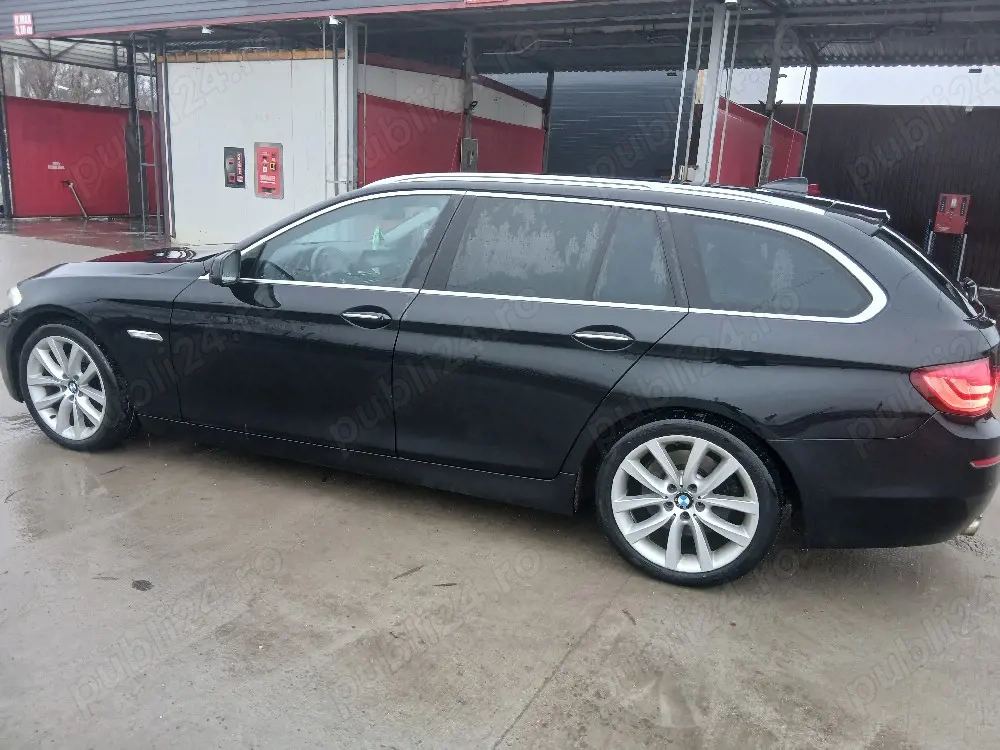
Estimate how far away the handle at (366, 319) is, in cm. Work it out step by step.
Edge pixels: (341, 314), (391, 322)
Actual span ≈ 20.0 cm
Apparent span = √((391 − 341)² + (322 − 314)²) = 51 px
Focal length ≈ 750 px
Distance = focal length × actual span ÷ apparent span = 750 × 20.0 ÷ 51 = 294.1 cm
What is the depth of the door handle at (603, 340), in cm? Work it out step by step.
Edge pixels: (572, 337), (634, 341)
Actual span ≈ 22.1 cm
Apparent span = √((634 − 572)² + (341 − 337)²) = 62 px
Distance = focal length × actual span ÷ apparent span = 750 × 22.1 ÷ 62 = 267.3 cm
